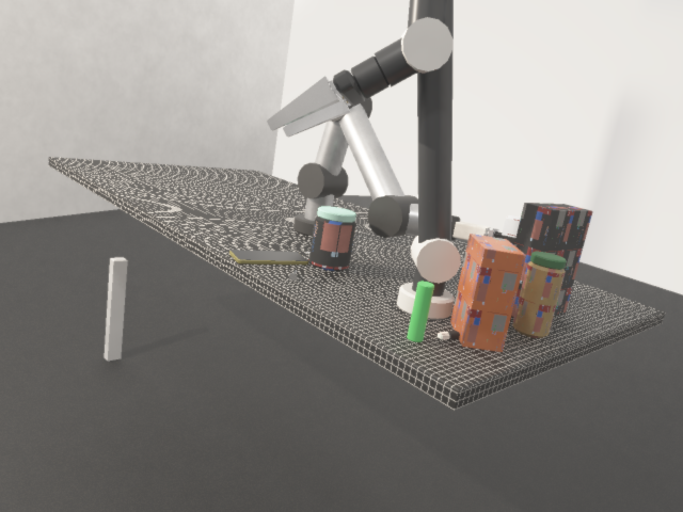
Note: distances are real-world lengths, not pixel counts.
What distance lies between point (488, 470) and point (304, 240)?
1007 mm

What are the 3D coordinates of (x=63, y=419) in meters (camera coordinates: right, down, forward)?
(-0.816, 0.483, 1.711)

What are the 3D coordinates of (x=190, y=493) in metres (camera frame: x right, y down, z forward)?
(-0.388, 0.614, 1.478)

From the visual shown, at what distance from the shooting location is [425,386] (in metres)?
0.724

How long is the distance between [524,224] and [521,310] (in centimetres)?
16.1

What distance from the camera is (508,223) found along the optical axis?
1.060m

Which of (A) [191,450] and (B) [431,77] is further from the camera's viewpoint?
(A) [191,450]

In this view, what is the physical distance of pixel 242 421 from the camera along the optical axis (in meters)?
1.827

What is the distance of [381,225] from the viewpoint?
113.3 cm

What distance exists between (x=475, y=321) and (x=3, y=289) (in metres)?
2.430

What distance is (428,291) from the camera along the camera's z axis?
0.791m

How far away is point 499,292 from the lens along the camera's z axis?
0.800 meters

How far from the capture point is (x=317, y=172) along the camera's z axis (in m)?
1.322

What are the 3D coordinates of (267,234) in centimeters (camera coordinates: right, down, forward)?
(-17.0, -5.1, 131.0)

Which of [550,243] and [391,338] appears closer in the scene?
[391,338]

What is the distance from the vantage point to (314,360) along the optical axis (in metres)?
2.339

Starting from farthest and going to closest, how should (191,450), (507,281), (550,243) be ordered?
1. (191,450)
2. (550,243)
3. (507,281)

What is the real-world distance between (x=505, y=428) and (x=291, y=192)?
1153 mm

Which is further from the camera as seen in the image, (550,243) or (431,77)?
(550,243)

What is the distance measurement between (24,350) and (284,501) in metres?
1.180

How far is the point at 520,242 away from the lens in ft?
3.207

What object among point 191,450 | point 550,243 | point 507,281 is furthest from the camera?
point 191,450

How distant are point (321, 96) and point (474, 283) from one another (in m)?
0.350
